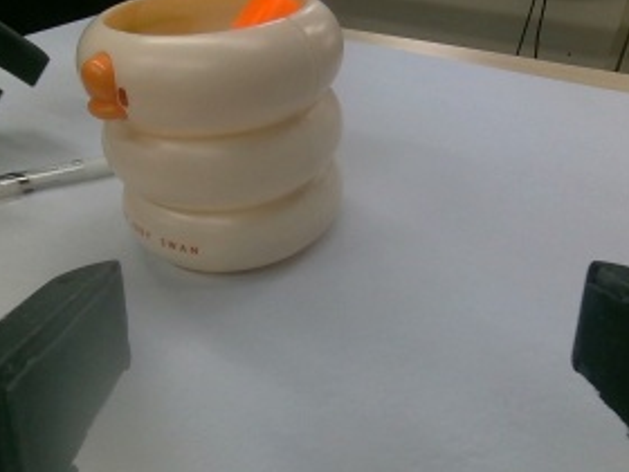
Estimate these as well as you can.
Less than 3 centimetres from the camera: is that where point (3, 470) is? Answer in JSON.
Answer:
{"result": false}
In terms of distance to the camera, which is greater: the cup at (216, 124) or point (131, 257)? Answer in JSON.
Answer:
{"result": "point (131, 257)"}
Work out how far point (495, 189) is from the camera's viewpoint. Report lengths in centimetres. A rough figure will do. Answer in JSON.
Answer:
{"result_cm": 26}
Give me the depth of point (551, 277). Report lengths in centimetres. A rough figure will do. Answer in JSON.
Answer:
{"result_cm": 20}
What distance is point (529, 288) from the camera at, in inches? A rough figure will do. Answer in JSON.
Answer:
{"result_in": 8}
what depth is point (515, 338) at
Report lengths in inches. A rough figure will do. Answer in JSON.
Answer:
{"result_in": 7}
